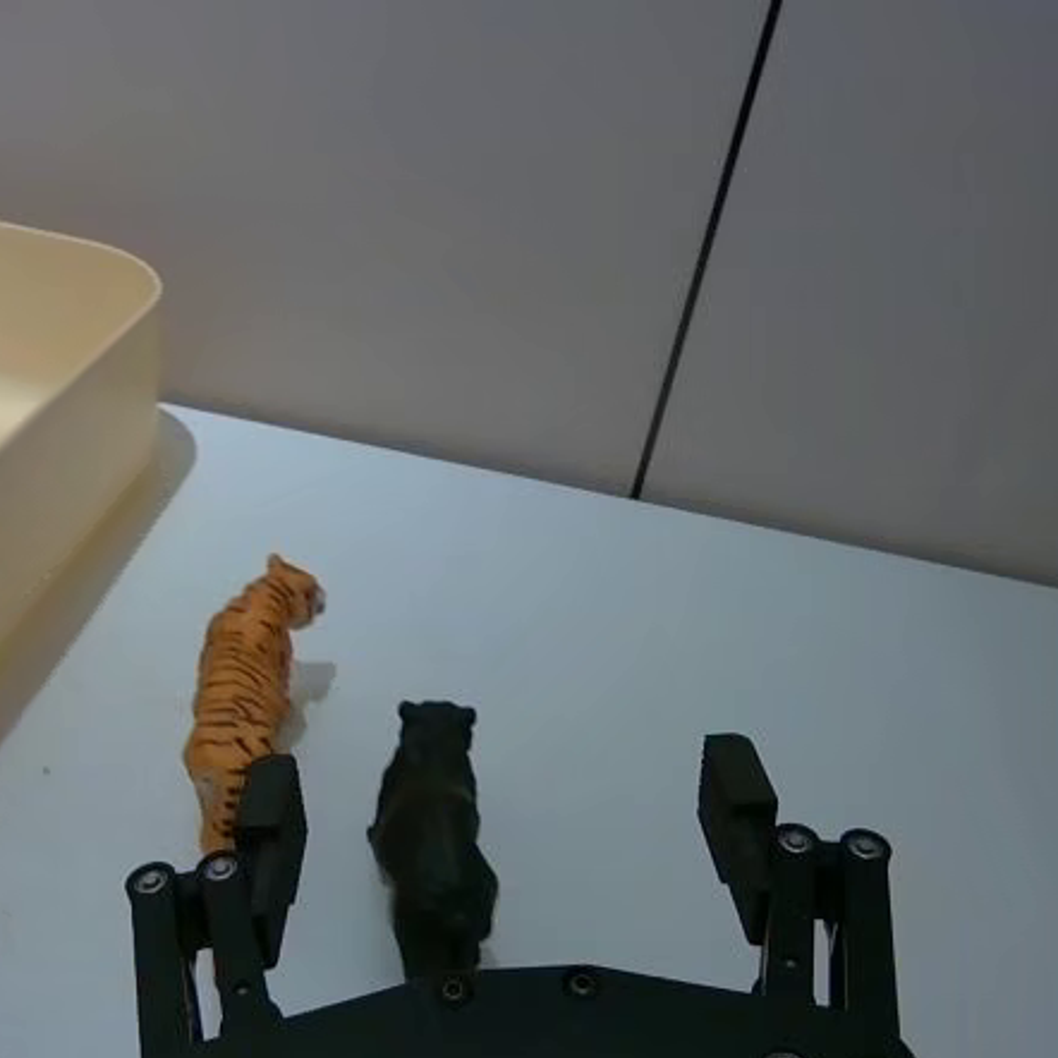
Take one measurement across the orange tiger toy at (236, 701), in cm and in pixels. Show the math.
Physical span ~ 2.2 cm
Endpoints: (200, 689), (281, 717)
Apparent span = sqrt((281 - 200)**2 + (717 - 689)**2) = 86 px
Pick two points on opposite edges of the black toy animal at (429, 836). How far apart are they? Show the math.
Physical span ~ 2.9 cm
Endpoints: (372, 844), (477, 831)
Apparent span = sqrt((477 - 372)**2 + (844 - 831)**2) = 106 px
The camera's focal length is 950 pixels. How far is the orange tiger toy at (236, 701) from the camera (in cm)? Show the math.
Depth = focal length * physical span / apparent span = 950 * 2.2 / 86 = 24.3 cm
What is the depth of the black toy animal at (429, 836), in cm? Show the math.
Depth = focal length * physical span / apparent span = 950 * 2.9 / 106 = 26.0 cm
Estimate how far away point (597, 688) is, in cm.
35.0
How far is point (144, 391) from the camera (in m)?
0.36
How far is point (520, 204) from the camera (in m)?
0.38
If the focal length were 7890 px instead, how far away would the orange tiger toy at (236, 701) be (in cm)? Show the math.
Depth = focal length * physical span / apparent span = 7890 * 2.2 / 86 = 201.8 cm
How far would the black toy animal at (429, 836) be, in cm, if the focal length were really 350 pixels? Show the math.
Depth = focal length * physical span / apparent span = 350 * 2.9 / 106 = 9.6 cm
